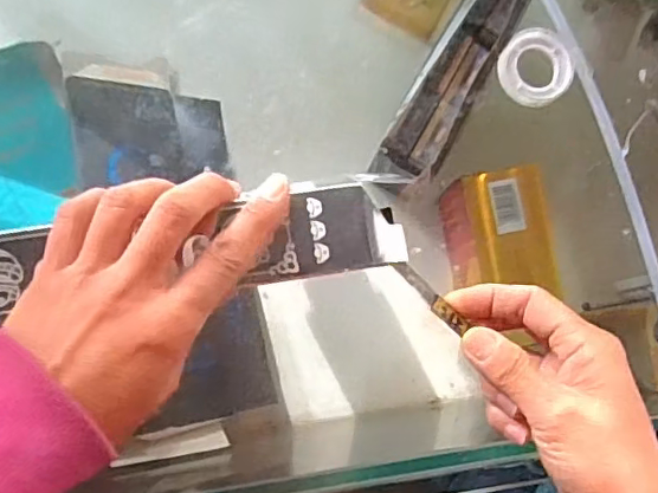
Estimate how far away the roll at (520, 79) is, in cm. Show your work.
Endpoints: (536, 27), (536, 108)
True size ≈ 4.7 cm
Size in pixels = 108 − 27 = 81 px
Focal length ≈ 670 px
Distance from the camera = focal length × true size / size in pixels = 670 × 4.7 / 81 = 38.9 cm
